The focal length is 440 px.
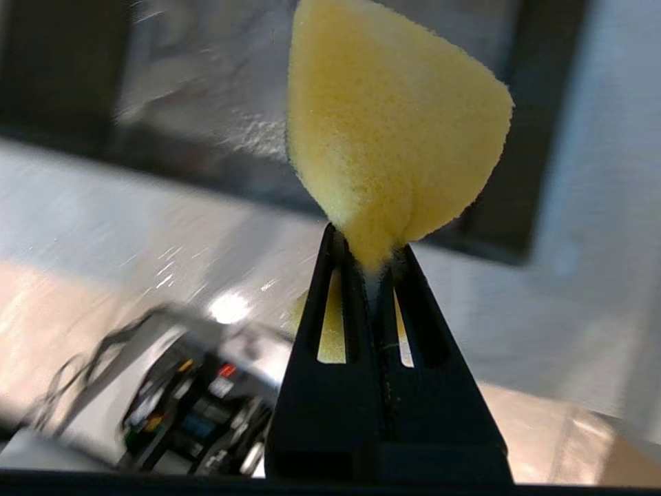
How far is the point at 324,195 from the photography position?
0.10 m

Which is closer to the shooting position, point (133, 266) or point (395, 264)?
point (395, 264)

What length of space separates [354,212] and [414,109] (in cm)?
2.8

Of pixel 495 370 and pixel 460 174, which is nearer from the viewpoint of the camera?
pixel 460 174

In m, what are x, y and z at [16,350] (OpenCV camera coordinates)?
(-0.932, 0.303, 1.295)

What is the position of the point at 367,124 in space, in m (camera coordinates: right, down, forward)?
(0.008, -0.028, 0.101)

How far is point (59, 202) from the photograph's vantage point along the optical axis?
378 mm

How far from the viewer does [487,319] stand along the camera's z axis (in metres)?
0.39

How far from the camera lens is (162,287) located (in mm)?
383

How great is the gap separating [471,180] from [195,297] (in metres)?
0.32

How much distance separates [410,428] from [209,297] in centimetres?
33.2

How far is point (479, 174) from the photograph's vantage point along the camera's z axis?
0.11 metres

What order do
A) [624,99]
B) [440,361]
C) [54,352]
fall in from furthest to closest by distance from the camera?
[54,352] → [624,99] → [440,361]

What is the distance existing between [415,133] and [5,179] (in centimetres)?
40.8

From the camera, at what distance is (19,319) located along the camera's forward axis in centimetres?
130.7

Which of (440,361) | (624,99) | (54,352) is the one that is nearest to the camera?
(440,361)

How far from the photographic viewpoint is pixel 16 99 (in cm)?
41.1

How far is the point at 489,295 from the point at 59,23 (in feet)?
1.58

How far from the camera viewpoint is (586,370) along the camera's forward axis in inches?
15.41

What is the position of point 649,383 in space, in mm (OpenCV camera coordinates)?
(263, 112, 373)

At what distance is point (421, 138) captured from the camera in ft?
0.34

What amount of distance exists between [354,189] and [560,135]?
0.34m

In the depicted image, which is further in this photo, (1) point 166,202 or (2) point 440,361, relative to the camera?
(1) point 166,202
